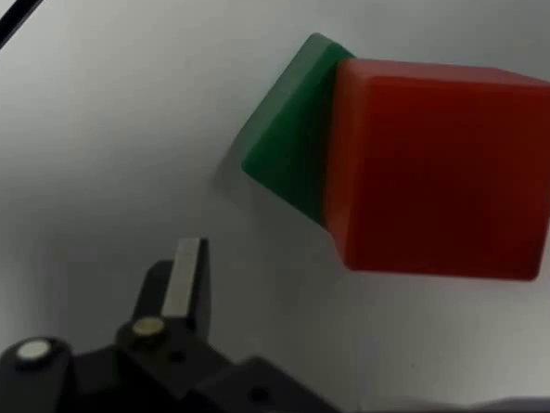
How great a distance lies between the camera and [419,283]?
0.897 feet

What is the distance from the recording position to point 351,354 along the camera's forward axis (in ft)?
0.928

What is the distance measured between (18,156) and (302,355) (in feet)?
0.480

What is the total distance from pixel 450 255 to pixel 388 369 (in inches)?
5.41

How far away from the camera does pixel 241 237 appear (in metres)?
0.263

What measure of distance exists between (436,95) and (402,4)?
0.102 metres

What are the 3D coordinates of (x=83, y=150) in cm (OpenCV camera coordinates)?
(-7.6, -2.2, 24.8)

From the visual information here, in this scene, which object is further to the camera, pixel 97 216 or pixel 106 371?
pixel 97 216

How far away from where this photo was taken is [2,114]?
0.242 m

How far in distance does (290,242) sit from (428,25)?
10.1 cm

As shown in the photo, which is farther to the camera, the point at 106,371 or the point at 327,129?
the point at 327,129

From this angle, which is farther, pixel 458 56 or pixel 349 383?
pixel 349 383

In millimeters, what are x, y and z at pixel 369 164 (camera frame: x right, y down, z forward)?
(23, -10, 153)

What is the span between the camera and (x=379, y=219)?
158mm

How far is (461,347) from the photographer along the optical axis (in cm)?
28.4

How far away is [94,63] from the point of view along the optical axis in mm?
238

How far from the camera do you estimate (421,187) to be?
0.155 metres

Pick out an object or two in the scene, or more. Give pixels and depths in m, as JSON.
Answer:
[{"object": "green block", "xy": [291, 128], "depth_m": 0.199}, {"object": "red block", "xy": [451, 175], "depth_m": 0.155}]
